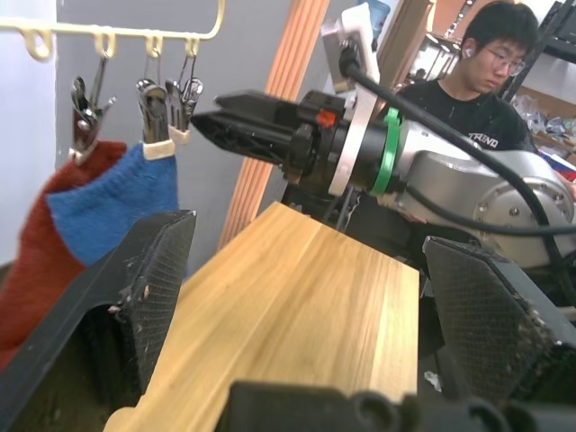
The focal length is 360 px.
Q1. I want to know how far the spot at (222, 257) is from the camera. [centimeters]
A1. 52.2cm

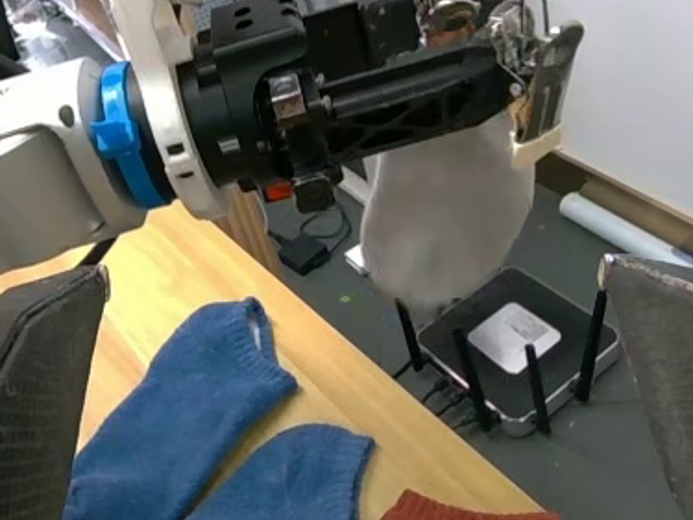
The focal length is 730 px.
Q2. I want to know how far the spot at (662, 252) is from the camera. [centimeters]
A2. 121.1cm

